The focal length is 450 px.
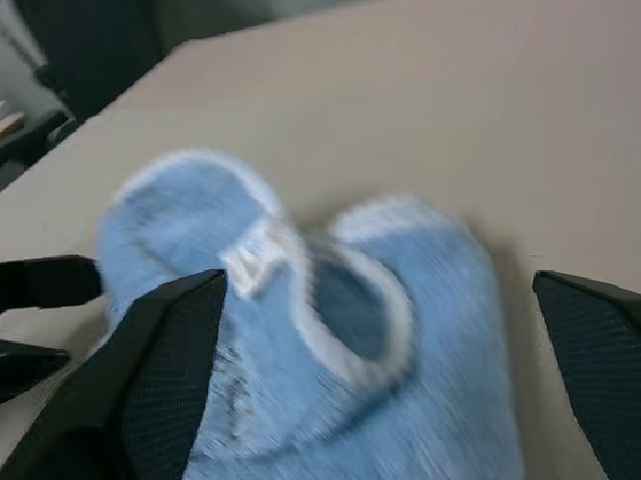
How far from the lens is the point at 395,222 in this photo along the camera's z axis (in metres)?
0.19

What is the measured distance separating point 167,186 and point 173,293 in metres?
0.15

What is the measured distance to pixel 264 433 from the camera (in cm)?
14.3

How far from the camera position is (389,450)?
0.13 metres

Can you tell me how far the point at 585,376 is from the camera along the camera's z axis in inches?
3.21

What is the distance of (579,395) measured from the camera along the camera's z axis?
83 millimetres

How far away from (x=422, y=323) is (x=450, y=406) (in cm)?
3.2

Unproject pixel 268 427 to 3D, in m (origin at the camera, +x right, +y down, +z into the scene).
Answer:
(-0.016, 0.059, 0.143)

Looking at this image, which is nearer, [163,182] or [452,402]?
[452,402]

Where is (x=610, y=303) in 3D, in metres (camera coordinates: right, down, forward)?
(0.049, 0.011, 0.075)

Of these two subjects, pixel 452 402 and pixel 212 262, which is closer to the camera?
pixel 452 402

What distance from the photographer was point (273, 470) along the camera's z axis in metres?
0.14

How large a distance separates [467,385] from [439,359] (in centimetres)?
1.2

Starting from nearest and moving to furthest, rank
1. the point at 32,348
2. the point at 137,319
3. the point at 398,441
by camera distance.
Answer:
the point at 137,319 < the point at 398,441 < the point at 32,348

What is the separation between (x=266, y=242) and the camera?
0.18 m

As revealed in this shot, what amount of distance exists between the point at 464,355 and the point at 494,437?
26 mm

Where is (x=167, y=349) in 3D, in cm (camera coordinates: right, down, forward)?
(-2.4, 1.7, 7.1)

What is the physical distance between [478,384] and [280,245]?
84 millimetres

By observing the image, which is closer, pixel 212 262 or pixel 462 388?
pixel 462 388

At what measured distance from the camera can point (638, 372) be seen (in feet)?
0.22

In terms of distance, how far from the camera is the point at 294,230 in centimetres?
17.7

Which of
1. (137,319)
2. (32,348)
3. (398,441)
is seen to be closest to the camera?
(137,319)
